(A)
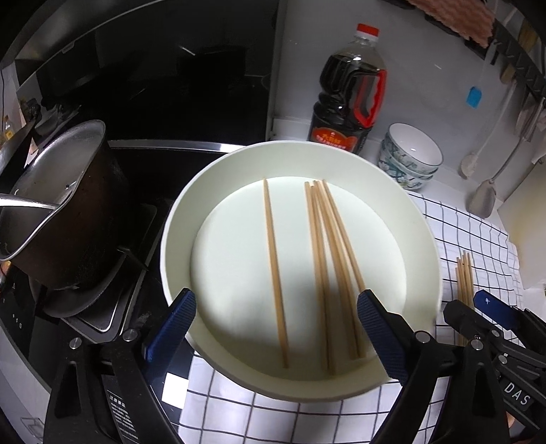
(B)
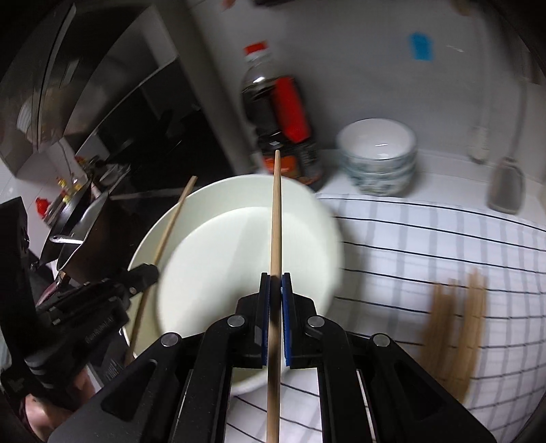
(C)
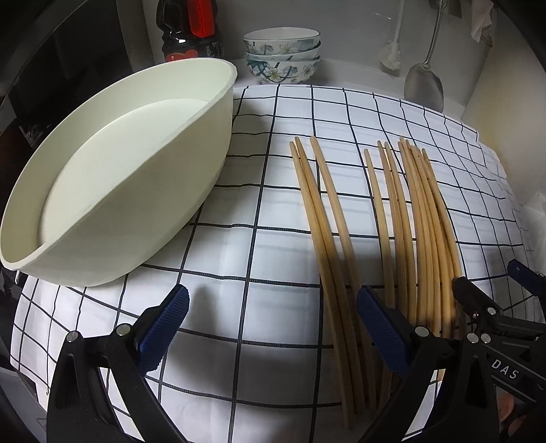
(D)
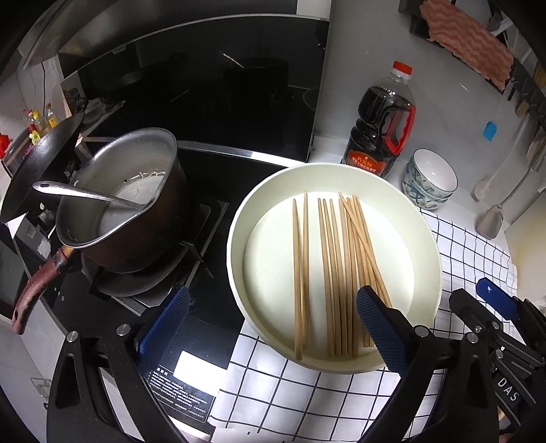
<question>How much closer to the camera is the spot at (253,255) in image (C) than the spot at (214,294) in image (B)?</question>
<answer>11.9 cm</answer>
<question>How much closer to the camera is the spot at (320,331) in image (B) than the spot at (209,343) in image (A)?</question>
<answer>9.0 cm</answer>
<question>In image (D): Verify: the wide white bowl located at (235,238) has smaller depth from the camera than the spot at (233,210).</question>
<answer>yes</answer>
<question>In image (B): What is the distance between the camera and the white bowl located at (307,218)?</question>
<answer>about 27.0 cm</answer>
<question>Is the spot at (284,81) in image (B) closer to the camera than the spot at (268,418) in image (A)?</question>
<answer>no</answer>
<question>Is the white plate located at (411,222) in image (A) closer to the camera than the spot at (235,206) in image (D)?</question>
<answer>yes</answer>
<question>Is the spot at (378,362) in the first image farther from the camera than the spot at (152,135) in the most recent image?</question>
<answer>no</answer>
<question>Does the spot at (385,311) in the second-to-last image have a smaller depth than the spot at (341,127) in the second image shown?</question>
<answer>yes</answer>
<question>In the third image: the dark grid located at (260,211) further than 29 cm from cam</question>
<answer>no</answer>
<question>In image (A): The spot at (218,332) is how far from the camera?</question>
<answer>about 18.6 cm</answer>
